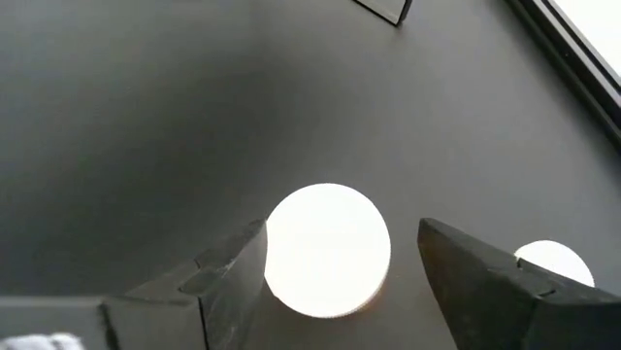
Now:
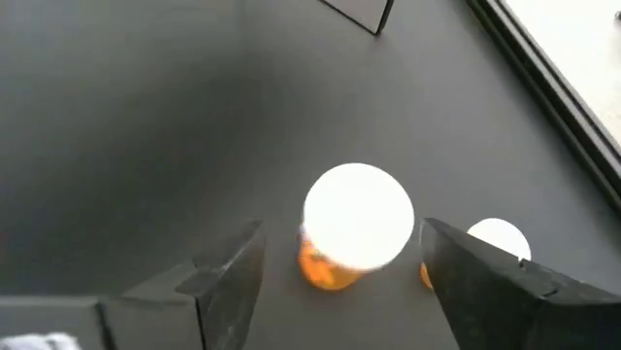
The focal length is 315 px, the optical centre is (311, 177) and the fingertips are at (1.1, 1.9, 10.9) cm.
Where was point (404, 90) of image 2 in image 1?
[427, 87]
